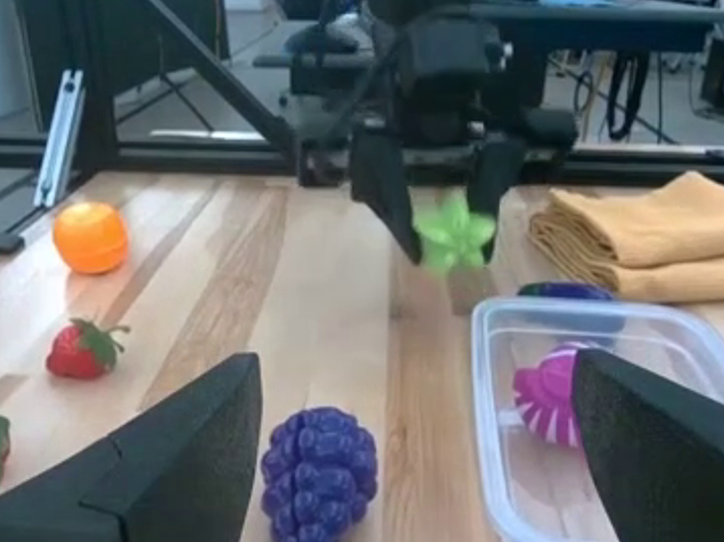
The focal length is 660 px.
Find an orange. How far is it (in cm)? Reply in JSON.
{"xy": [92, 239], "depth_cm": 48.4}
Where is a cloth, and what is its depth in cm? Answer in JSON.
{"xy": [680, 245], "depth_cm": 48.7}
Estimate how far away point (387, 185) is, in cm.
41.0
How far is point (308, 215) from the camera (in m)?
0.614
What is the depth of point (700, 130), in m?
4.061
